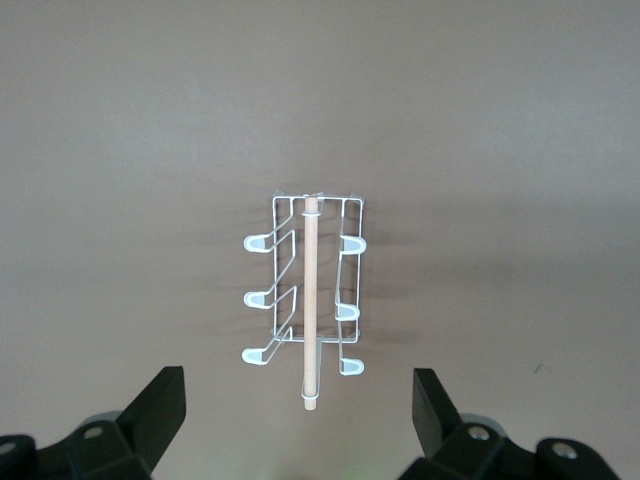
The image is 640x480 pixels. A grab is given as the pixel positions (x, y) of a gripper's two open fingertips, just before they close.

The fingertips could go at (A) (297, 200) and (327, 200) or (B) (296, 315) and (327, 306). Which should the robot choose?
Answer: B

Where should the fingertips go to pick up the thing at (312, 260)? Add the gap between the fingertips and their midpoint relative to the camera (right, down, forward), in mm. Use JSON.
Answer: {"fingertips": [[298, 301], [325, 302]], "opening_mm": 33, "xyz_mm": [-14, 68, 460]}

